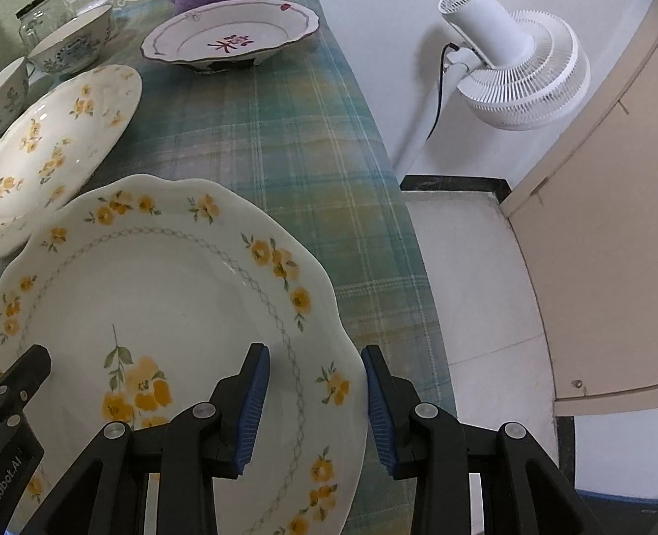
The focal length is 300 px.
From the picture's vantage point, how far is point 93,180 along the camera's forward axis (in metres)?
0.17

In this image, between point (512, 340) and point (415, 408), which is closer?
point (415, 408)

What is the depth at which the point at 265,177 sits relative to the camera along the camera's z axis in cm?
17.8

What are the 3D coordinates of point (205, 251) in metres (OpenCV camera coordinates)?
(-0.059, -0.008, 0.137)

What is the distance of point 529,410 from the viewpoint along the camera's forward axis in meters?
0.84

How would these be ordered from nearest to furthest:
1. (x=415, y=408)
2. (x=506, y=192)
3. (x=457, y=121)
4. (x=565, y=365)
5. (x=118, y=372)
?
1. (x=415, y=408)
2. (x=118, y=372)
3. (x=457, y=121)
4. (x=565, y=365)
5. (x=506, y=192)

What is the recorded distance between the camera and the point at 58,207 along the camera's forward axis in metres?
0.12

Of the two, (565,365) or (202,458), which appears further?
(565,365)

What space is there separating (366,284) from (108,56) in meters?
0.42

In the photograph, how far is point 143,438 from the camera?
0.06 meters

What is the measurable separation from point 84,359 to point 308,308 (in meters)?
0.13

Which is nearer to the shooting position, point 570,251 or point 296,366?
point 296,366

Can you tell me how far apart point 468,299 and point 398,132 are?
23.53 inches

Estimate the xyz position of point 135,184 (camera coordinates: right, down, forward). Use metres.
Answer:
(-0.098, -0.043, 0.127)

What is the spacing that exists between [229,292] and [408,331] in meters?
0.09

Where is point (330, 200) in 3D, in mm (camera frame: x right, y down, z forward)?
(1, -40, 176)

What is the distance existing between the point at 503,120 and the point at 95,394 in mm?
599

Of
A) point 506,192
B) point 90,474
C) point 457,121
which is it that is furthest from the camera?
point 506,192

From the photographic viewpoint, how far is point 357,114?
8.26 inches

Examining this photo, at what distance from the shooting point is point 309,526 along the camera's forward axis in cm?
8.3

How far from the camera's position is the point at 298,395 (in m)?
0.12

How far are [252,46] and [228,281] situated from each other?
248mm

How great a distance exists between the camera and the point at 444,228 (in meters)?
1.06
